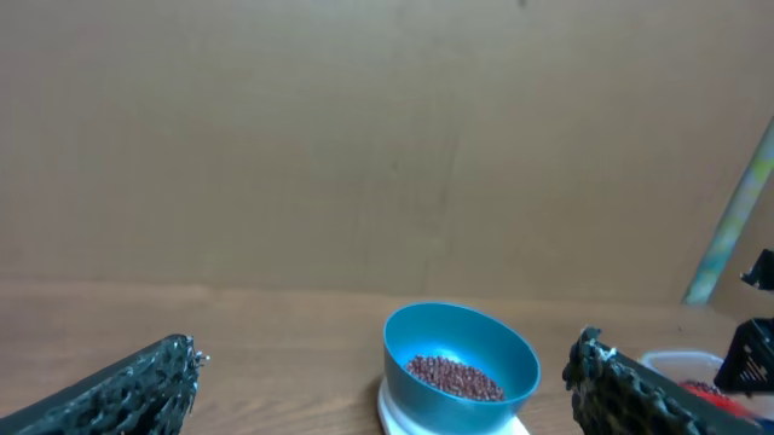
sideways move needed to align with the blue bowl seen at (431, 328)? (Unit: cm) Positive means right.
+5.3
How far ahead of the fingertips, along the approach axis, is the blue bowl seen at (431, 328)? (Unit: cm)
31.4
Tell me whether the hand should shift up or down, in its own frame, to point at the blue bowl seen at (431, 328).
down
